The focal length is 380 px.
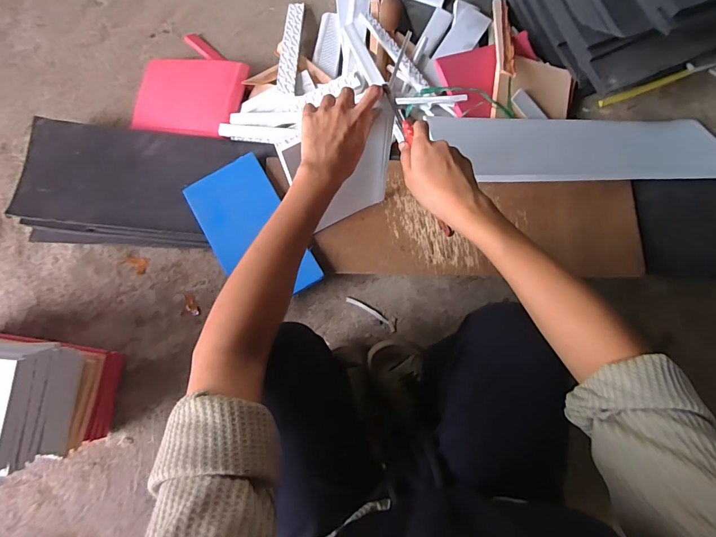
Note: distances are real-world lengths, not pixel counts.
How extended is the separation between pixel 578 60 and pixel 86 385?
108.1cm

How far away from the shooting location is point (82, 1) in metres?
0.872

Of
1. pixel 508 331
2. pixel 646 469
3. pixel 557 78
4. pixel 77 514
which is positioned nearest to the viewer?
pixel 646 469

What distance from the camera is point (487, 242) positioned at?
14.43 inches

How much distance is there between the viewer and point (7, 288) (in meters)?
0.747

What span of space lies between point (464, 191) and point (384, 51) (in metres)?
0.568

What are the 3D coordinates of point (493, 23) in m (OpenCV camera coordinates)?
(0.289, -0.525, 0.821)

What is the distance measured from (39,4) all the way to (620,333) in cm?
127.3

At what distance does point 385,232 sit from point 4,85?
34.58 inches

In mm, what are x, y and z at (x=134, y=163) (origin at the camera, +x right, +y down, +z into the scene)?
(-431, -202, 739)

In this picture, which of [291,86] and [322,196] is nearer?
[322,196]

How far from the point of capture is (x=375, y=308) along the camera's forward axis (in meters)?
0.764

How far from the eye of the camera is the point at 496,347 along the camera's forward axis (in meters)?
0.397

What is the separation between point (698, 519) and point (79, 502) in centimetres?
90.4

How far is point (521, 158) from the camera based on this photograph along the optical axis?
2.615 ft

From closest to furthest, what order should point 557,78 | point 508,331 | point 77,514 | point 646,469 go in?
point 646,469
point 508,331
point 77,514
point 557,78

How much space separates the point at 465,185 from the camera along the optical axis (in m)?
0.382

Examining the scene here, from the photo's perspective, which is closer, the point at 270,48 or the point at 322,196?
the point at 322,196

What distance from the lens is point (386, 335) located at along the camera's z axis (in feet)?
2.492

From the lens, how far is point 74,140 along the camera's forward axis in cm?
72.8

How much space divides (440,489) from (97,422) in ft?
1.958

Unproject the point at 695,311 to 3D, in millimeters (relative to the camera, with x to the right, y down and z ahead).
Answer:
(673, 85, 765)

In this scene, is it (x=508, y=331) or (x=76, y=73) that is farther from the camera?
(x=76, y=73)
